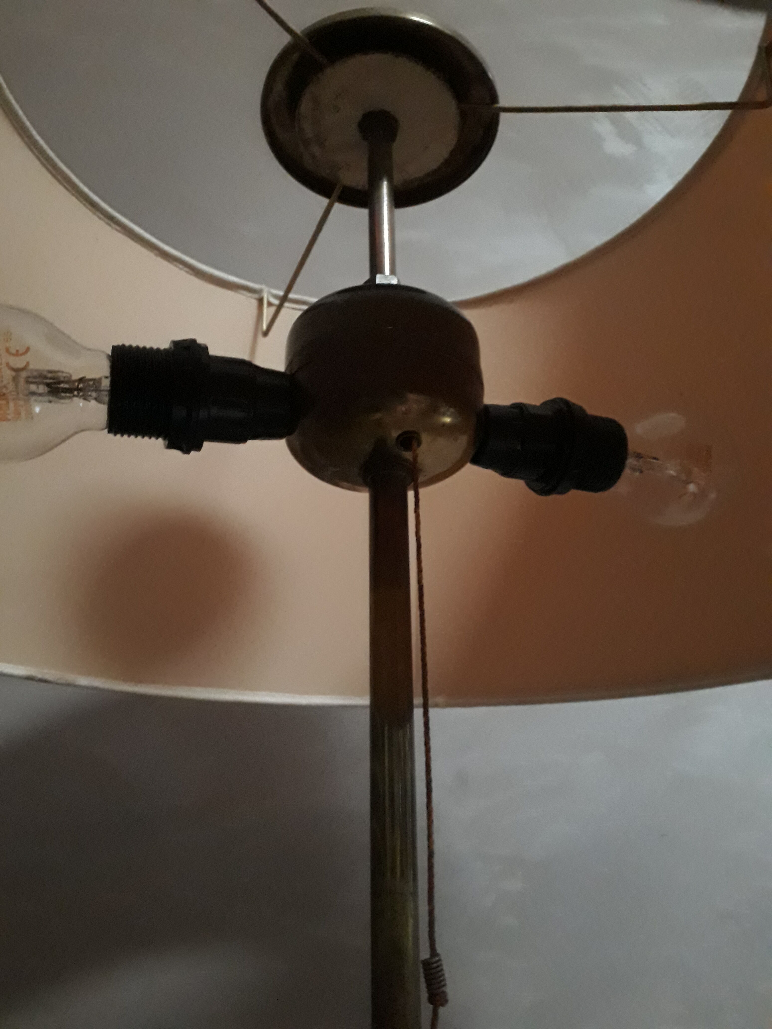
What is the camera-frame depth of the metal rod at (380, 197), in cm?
30.6
